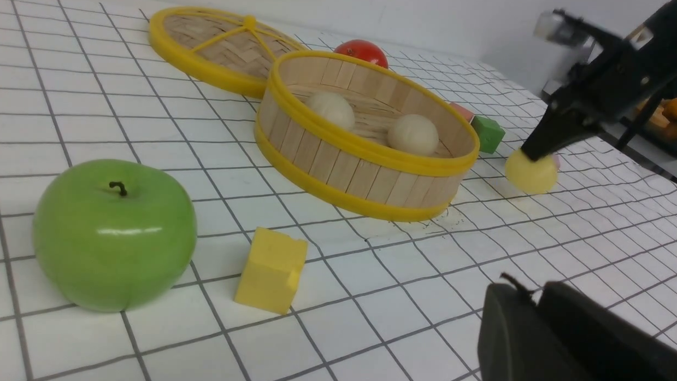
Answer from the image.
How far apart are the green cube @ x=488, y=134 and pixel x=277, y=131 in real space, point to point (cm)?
32.2
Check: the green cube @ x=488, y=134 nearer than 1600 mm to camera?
Yep.
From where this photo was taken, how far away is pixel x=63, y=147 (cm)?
35.9
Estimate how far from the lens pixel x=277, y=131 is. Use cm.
43.3
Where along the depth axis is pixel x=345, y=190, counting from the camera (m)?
0.416
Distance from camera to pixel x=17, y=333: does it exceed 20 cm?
Yep.
